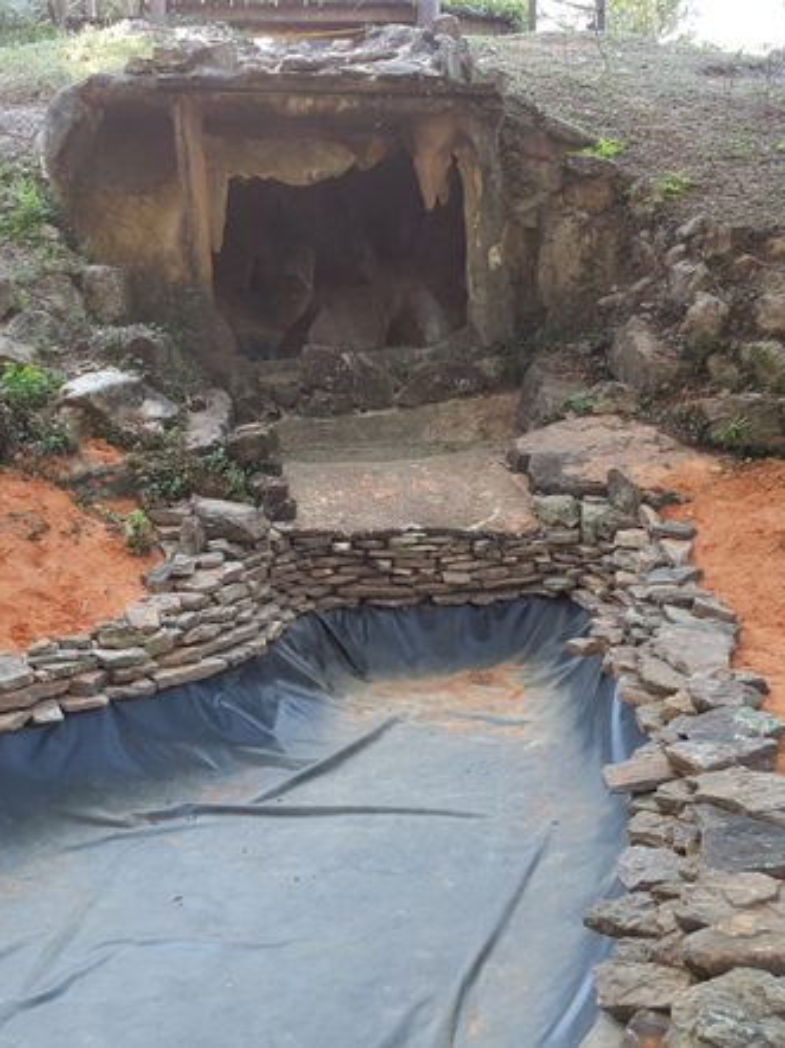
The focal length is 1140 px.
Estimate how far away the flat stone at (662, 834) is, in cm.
360.4
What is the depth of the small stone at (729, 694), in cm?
425.8
